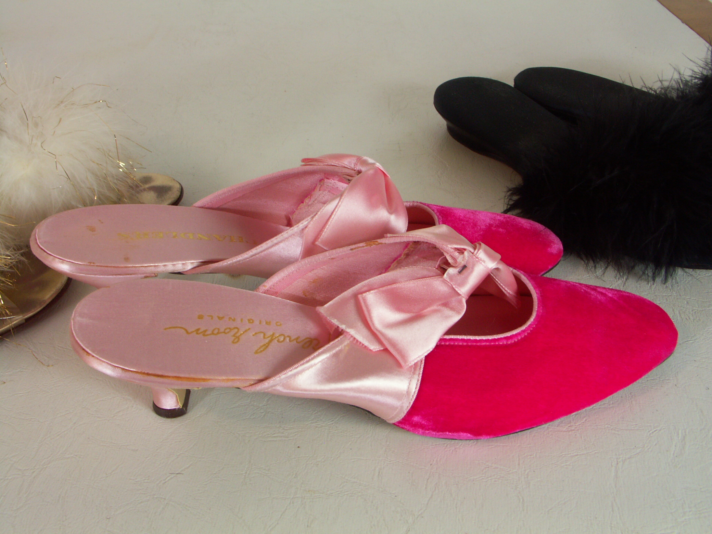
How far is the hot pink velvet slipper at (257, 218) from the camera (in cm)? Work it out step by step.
Opposite edges: (53, 268), (398, 191)
True size parallel to the image plane ≈ 16.6 cm
Apparent size = √((398 - 53)² + (268 - 191)²) = 353 px
Focal length ≈ 700 px
Distance = focal length × true size / apparent size = 700 × 16.6 / 353 = 32.9 cm
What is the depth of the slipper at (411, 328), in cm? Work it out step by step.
Opposite edges: (155, 407), (664, 309)
True size parallel to the image plane ≈ 20.6 cm
Apparent size = √((664 - 155)² + (407 - 309)²) = 518 px
Distance = focal length × true size / apparent size = 700 × 20.6 / 518 = 27.8 cm
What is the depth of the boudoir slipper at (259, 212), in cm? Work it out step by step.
Opposite edges: (43, 262), (396, 185)
True size parallel to the image plane ≈ 17.0 cm
Apparent size = √((396 - 43)² + (262 - 185)²) = 361 px
Distance = focal length × true size / apparent size = 700 × 17.0 / 361 = 33.0 cm
